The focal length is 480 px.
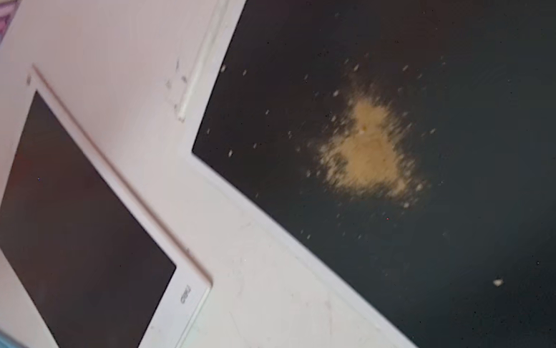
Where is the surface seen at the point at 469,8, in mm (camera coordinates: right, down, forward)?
(79, -63, 202)

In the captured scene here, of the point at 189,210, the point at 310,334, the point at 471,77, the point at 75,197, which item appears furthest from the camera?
the point at 75,197

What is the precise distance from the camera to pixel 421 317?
206 millimetres

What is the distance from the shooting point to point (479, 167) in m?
0.195

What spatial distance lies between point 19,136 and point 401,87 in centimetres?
35.2

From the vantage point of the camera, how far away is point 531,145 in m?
0.184

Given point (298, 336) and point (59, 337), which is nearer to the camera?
point (298, 336)

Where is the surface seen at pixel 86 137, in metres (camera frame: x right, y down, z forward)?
(-0.144, -0.024, 0.371)

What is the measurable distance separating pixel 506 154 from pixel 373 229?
0.065 m

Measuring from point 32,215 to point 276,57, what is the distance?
0.273 meters

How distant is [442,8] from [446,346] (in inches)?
5.30

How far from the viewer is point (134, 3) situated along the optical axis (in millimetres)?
343

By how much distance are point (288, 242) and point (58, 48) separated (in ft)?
0.868

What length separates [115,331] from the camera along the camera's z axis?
337 mm

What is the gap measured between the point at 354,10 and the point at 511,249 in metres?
0.125

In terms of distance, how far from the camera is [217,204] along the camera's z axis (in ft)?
0.931

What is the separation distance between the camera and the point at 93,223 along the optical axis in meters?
0.359

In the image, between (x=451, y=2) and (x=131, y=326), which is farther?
(x=131, y=326)

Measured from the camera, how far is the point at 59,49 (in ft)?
1.308

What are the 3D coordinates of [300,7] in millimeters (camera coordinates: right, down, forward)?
(12, -78, 254)

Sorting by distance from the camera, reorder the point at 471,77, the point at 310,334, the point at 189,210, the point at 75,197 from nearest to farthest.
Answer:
the point at 471,77
the point at 310,334
the point at 189,210
the point at 75,197

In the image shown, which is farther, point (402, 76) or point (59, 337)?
point (59, 337)

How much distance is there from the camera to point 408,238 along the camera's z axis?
0.211 meters
